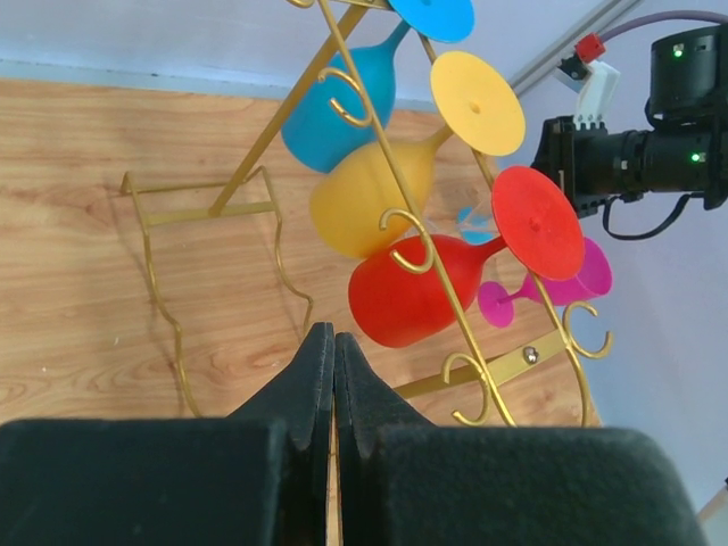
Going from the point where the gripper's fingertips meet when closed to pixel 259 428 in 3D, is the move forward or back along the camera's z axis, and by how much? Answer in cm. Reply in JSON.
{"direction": "back", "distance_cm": 11.5}

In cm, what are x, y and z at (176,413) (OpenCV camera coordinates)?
(-18.1, 13.6, 46.2)

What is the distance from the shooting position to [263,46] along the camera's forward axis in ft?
2.024

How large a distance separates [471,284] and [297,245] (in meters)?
0.307

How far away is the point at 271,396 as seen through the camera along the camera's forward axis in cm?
9.2

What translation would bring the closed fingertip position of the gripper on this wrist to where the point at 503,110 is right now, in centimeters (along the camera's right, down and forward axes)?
(9.8, -12.4, 17.1)

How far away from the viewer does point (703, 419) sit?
0.754m

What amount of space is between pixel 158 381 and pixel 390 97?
335 millimetres

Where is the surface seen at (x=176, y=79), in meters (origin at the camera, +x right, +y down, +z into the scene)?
(-0.235, -0.243, 0.601)

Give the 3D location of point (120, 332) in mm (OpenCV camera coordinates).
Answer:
(-235, 57, 457)

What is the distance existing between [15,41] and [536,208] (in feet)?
1.758

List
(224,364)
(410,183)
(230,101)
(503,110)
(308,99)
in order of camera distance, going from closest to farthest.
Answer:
1. (503,110)
2. (410,183)
3. (308,99)
4. (224,364)
5. (230,101)

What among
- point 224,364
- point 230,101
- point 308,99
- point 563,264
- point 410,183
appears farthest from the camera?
point 230,101

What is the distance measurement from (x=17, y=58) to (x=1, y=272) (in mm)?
247

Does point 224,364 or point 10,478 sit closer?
point 10,478

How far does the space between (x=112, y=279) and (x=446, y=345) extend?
42.9 centimetres

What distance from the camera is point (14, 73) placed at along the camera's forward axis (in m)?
0.493

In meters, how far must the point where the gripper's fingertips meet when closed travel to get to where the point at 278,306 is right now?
0.421

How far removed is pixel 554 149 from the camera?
19.00 inches

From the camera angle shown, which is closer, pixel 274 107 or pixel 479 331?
pixel 274 107

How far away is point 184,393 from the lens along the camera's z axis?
1.541ft

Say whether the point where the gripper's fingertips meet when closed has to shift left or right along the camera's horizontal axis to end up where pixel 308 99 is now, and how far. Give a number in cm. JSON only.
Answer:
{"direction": "left", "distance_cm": 3.5}

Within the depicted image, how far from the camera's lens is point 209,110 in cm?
60.3

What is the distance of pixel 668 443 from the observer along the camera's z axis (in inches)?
31.37

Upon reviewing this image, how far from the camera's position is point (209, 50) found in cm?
59.0

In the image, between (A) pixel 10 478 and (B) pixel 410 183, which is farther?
(B) pixel 410 183

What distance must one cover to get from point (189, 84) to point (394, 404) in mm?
622
